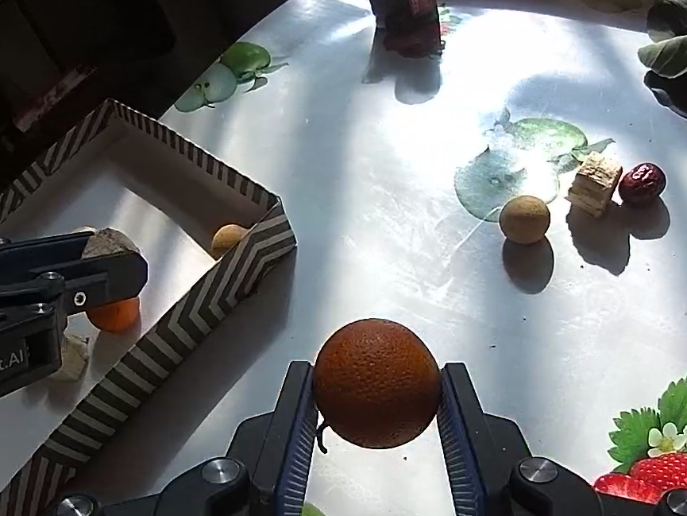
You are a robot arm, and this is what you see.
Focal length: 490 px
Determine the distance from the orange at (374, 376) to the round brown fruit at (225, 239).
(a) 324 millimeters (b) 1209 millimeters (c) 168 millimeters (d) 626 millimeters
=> (c)
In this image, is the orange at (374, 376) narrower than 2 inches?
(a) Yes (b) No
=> (a)
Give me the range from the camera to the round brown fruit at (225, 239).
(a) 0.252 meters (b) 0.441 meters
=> (a)
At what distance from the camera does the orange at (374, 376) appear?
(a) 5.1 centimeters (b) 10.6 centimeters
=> (b)
